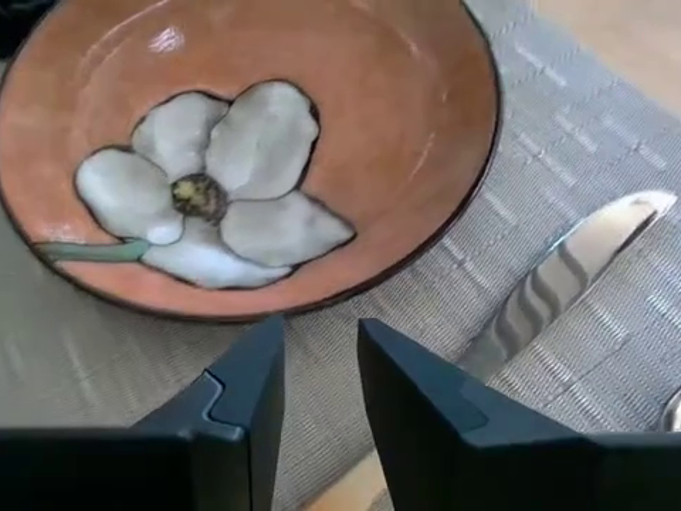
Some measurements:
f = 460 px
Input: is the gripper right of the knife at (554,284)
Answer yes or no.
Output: No
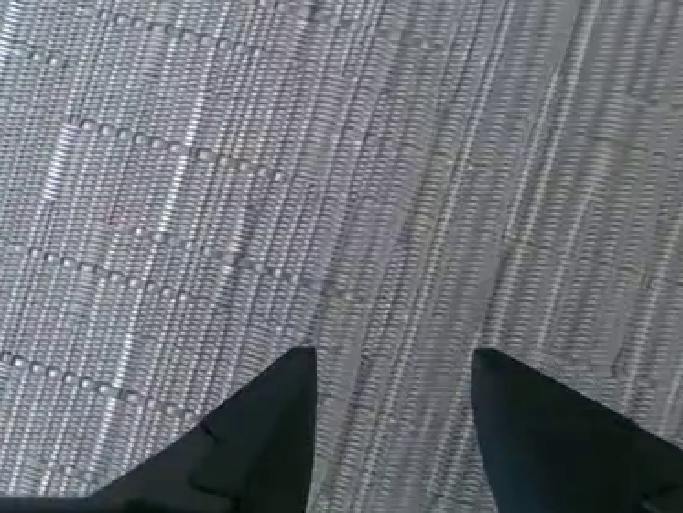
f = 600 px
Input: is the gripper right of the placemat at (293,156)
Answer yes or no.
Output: Yes
